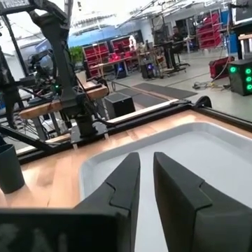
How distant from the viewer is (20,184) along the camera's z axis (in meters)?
0.564

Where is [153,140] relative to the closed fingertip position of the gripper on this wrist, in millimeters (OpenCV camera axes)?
(63, 22, 493)

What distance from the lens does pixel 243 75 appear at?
3313mm

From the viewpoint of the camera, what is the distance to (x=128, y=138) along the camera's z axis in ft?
2.276

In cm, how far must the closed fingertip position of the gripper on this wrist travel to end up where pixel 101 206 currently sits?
5.3

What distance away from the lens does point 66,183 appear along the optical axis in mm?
521

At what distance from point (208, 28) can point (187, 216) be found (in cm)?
595.2

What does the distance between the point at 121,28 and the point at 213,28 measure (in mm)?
2140

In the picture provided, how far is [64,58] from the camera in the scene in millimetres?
671

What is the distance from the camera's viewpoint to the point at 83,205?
0.061 metres

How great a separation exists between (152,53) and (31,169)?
5.325m

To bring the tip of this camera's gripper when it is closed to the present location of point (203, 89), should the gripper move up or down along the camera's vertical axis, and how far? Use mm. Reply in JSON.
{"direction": "up", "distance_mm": 678}

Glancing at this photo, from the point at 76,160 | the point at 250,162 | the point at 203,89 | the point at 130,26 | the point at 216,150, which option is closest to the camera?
the point at 250,162

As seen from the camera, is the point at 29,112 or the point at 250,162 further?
the point at 29,112

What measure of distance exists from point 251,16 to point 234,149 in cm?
370.0

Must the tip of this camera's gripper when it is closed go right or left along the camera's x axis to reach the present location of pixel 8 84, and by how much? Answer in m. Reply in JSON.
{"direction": "left", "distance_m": 0.265}

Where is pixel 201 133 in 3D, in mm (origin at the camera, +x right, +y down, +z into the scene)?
(193, 21, 582)

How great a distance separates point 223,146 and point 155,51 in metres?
5.456

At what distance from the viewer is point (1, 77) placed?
474 mm

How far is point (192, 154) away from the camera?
1.629ft

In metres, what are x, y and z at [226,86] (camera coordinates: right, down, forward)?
(1.731, -0.670, 3.896)

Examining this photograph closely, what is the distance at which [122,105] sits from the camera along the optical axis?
263.1 cm

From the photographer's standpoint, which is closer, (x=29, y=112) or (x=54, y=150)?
(x=54, y=150)

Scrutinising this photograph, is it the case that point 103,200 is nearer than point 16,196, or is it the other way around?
point 103,200

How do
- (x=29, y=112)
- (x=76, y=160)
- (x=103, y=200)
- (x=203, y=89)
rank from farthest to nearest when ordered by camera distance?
(x=203, y=89)
(x=29, y=112)
(x=76, y=160)
(x=103, y=200)

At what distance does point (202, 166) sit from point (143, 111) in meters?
0.429

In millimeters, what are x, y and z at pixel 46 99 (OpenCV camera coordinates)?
(-642, -212, 1826)
